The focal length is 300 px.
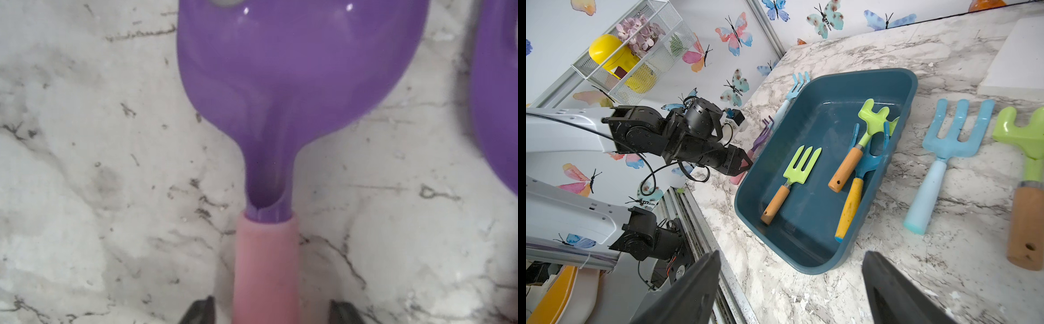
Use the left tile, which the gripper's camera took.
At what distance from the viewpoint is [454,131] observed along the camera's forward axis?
0.083 metres

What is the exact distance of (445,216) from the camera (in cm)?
8.7

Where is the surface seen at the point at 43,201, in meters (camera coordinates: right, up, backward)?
(-0.082, -0.014, -0.117)

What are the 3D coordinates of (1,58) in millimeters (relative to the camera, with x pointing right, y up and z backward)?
(-95, 36, -111)

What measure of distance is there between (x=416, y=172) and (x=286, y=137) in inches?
1.54

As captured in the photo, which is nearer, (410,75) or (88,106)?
(410,75)

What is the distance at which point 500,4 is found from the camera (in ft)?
0.238

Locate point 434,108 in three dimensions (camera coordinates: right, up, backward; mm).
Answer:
(50, 14, -83)

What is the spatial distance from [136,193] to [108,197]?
12 millimetres

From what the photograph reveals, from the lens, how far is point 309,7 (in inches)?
3.29

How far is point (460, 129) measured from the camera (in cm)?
8.2

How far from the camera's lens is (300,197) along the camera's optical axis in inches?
3.75

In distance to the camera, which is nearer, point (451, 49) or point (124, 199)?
point (451, 49)

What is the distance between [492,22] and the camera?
0.074 m

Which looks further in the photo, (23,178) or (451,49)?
(23,178)

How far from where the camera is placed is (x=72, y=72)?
10.6cm

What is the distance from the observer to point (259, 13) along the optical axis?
0.283ft

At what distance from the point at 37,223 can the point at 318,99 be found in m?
0.114

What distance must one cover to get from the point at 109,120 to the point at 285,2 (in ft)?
0.229

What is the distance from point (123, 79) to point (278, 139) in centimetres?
5.7

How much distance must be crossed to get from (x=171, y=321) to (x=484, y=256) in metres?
0.105
